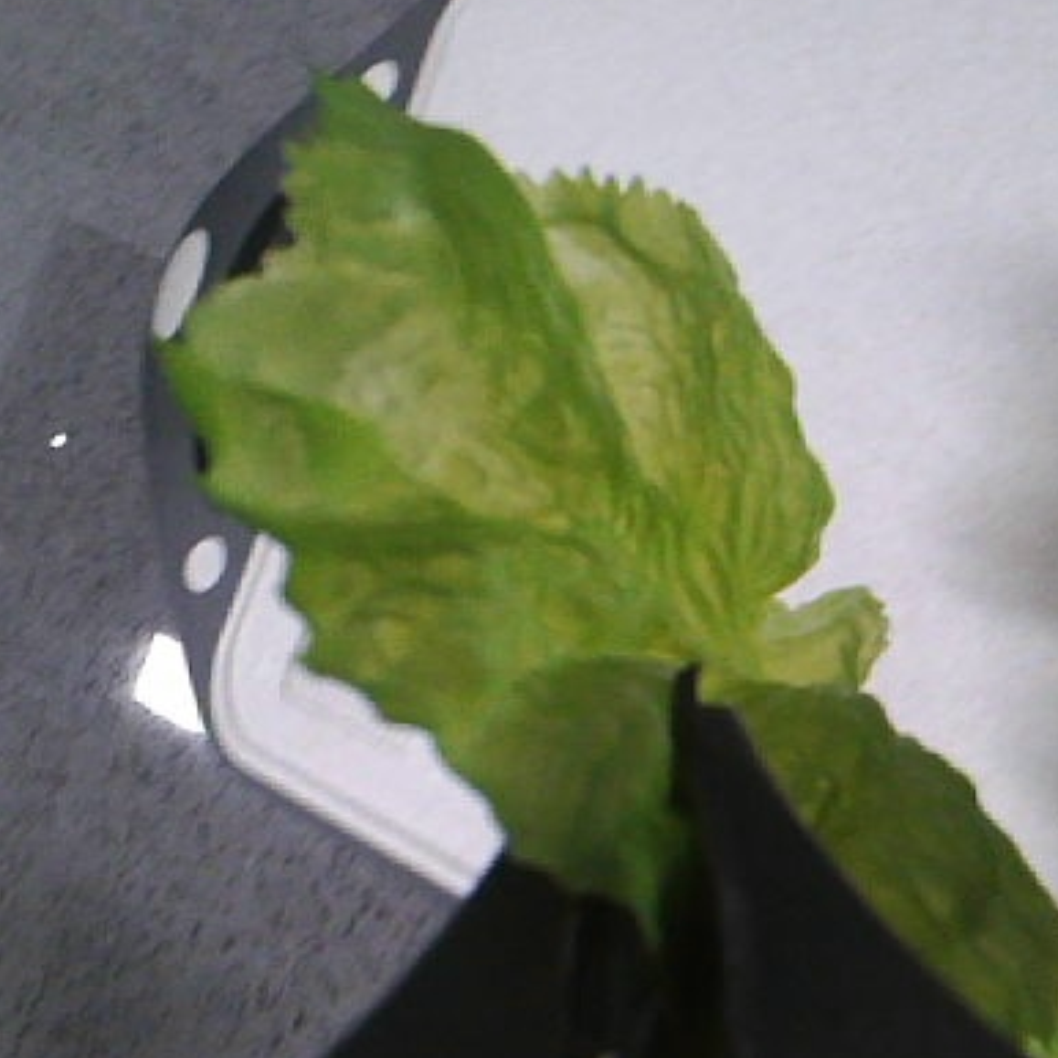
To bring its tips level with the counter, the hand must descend 14.0cm.
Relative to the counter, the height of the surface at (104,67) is 0.0cm.
